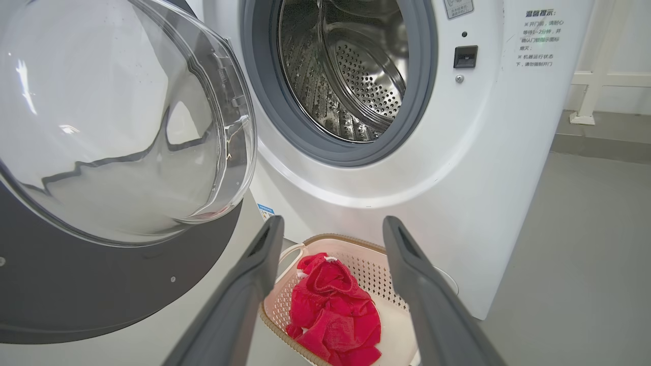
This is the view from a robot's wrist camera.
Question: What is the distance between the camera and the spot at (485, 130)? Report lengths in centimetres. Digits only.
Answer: 28.6

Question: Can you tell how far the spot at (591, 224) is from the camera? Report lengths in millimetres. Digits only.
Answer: 623

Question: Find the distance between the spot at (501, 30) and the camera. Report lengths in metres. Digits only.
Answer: 0.234

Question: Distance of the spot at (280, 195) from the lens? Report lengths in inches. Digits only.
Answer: 24.7

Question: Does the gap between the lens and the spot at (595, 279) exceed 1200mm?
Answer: no

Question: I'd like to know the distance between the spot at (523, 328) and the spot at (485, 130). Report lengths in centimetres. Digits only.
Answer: 42.4

